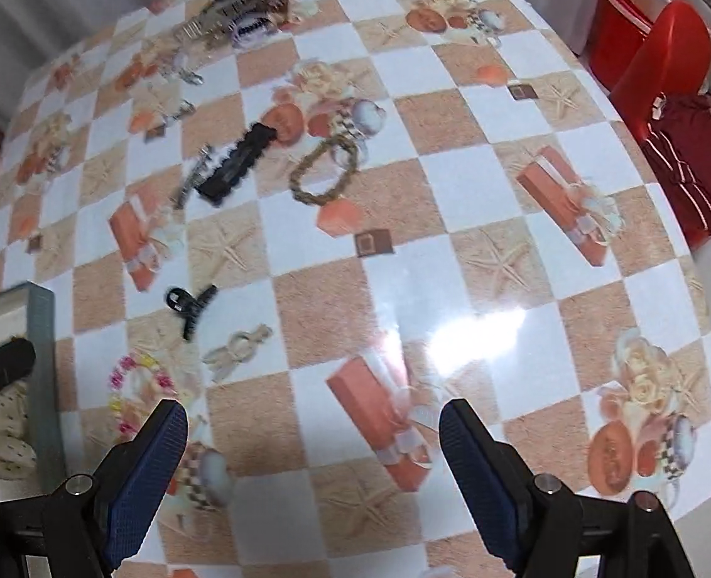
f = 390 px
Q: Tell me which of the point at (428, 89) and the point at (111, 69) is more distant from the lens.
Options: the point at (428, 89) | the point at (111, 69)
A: the point at (111, 69)
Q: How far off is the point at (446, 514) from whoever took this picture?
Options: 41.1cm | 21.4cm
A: 21.4cm
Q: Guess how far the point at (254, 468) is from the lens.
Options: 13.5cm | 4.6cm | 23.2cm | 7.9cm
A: 23.2cm
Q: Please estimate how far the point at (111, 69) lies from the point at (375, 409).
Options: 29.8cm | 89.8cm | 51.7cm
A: 51.7cm
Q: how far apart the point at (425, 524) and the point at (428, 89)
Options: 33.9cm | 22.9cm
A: 33.9cm
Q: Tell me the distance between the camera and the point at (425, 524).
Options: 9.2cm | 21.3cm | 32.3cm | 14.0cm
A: 21.3cm
